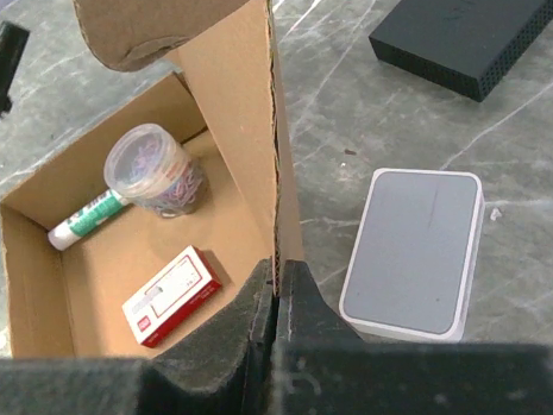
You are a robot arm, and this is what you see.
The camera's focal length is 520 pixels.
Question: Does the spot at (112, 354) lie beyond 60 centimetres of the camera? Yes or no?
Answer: no

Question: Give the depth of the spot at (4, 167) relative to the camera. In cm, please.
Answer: 57.1 centimetres

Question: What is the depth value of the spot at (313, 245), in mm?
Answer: 356 millimetres

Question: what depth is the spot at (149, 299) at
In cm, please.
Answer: 37.3 centimetres

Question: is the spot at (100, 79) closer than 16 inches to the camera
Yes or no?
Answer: no

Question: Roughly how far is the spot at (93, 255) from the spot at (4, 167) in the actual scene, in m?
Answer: 0.207 metres

